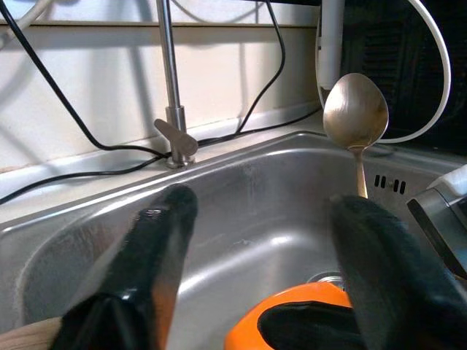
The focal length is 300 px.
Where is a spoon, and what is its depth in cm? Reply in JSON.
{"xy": [355, 117], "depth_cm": 21.7}
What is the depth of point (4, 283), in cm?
24.6
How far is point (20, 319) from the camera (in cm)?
21.2
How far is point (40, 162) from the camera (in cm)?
40.5
